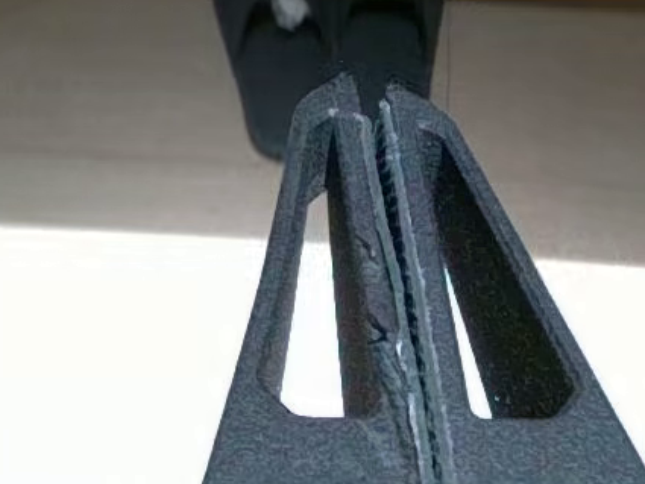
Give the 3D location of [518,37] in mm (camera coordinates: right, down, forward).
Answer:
(181, -192, 898)

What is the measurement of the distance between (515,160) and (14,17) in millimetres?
480

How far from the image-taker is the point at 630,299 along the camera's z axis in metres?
0.797

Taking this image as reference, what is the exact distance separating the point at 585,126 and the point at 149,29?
0.406 meters

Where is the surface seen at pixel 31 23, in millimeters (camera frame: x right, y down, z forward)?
(-275, -206, 892)

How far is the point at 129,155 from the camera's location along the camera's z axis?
838mm

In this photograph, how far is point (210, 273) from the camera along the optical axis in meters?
0.797

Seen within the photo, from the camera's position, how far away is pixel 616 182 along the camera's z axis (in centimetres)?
84.1

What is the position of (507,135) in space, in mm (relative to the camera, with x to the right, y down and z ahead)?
(161, -95, 856)

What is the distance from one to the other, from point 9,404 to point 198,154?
255mm

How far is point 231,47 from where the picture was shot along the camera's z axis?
881mm

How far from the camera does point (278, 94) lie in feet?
2.731

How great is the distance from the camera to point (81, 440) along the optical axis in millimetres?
740

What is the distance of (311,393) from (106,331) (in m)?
0.173

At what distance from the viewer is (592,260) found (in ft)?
2.661

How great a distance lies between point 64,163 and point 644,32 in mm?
544

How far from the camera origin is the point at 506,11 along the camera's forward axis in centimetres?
90.9
